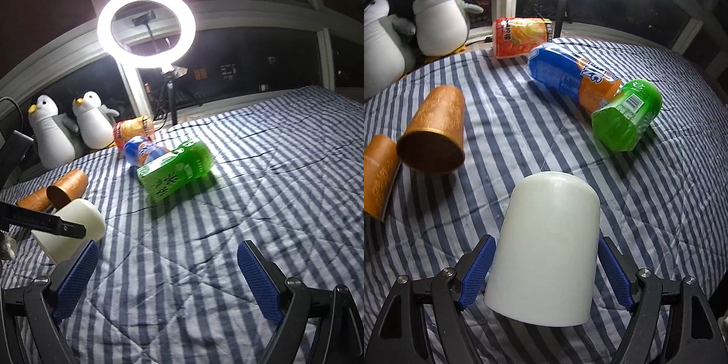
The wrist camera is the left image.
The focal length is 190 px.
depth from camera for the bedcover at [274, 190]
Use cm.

about 26.6 cm

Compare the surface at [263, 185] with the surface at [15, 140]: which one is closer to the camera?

the surface at [15, 140]

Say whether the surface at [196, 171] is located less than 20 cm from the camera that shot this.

no

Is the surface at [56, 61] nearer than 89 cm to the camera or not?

yes

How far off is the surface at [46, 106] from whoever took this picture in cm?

about 48.3 cm

